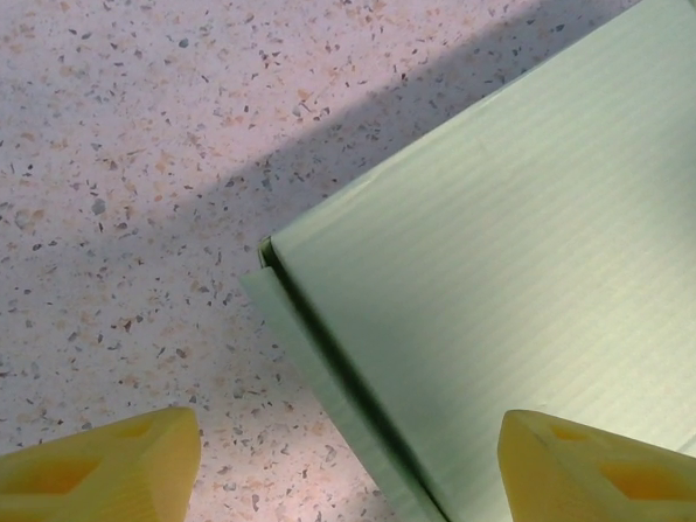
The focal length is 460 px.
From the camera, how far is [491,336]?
0.369 ft

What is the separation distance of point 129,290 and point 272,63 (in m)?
0.090

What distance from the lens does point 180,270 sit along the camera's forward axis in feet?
0.478

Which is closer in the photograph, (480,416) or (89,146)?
(480,416)

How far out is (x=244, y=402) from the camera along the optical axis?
14.3 centimetres

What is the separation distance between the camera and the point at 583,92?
12.5 cm

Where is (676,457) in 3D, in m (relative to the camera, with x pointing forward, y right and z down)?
(0.069, 0.050, 0.030)

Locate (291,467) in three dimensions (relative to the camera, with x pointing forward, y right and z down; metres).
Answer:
(0.142, -0.018, 0.065)

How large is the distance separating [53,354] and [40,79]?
0.295ft

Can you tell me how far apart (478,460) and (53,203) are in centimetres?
14.7

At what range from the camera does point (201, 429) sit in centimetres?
14.1

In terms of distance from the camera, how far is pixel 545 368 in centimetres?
11.3

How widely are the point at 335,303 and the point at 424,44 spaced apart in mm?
109

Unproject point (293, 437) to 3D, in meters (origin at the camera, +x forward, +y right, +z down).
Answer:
(0.143, -0.017, 0.056)

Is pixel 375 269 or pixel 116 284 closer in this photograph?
pixel 375 269

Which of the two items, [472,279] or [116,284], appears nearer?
[472,279]

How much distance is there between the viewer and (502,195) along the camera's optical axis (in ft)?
0.387

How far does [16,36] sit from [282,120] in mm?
91

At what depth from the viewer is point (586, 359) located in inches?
4.51

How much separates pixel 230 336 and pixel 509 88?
110 mm

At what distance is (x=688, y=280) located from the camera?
12.0 centimetres
